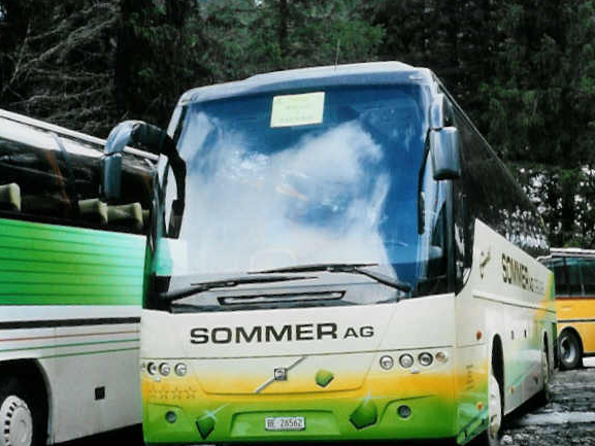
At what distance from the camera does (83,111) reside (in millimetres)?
15959

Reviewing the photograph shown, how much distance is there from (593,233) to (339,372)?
24.0m

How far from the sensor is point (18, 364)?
813cm

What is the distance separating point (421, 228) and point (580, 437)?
4.18 m

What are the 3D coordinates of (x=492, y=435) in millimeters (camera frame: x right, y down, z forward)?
(1677, 1830, 8395)

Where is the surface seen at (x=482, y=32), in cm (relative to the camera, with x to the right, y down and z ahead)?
(467, -483, 2473)

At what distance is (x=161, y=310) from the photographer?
7.12 meters

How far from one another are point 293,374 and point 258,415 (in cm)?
37

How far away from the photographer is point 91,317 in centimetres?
913

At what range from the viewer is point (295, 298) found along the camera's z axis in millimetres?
6827

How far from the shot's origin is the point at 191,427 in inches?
272

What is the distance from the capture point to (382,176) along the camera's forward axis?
701 cm

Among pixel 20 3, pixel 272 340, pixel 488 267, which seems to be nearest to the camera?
pixel 272 340

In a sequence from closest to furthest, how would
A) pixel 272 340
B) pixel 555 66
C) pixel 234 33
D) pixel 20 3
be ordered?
1. pixel 272 340
2. pixel 20 3
3. pixel 234 33
4. pixel 555 66

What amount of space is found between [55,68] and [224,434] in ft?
33.9

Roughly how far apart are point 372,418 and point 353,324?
0.65 meters

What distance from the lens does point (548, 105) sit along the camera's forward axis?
1107 inches

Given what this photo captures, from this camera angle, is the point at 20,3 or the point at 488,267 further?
the point at 20,3

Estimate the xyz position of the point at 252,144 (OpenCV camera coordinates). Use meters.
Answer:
(-0.33, -0.58, 7.34)

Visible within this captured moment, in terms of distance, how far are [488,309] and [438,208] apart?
174 cm

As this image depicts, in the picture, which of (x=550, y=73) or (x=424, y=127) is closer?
(x=424, y=127)

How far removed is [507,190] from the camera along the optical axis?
11627mm

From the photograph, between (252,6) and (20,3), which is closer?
(20,3)
